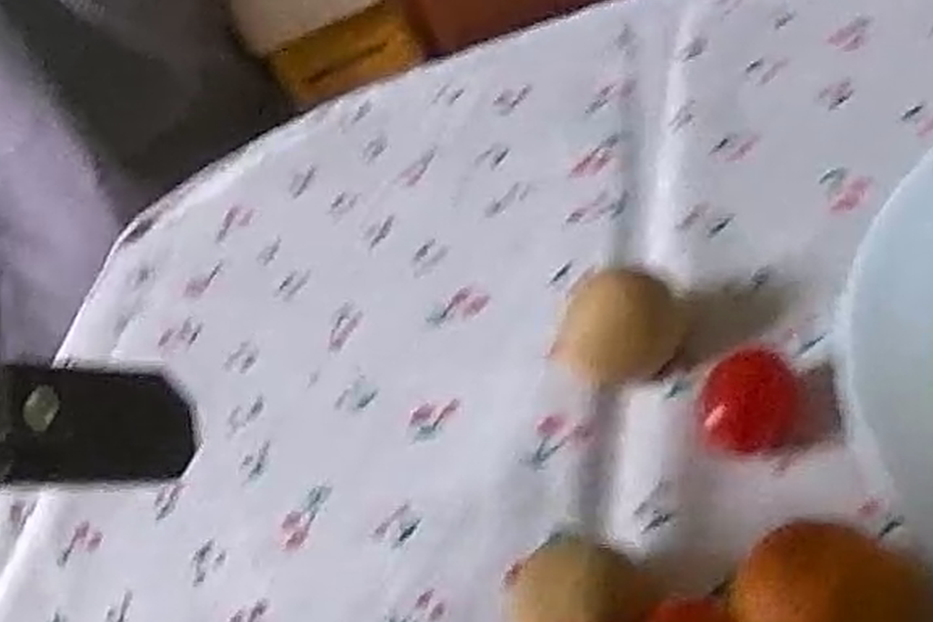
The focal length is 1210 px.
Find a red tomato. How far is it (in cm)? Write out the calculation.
Position in the image: (749, 399)
Endpoints: (749, 348), (749, 454)
Apparent size = 454 − 348 = 106 px
Physical size ≈ 2.3 cm
Depth = focal length × physical size ÷ apparent size = 1210 × 2.3 ÷ 106 = 26.3 cm
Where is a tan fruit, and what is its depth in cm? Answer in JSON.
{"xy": [616, 327], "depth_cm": 26.8}
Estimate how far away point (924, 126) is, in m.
0.31
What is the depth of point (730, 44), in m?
0.37
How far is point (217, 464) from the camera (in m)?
0.32
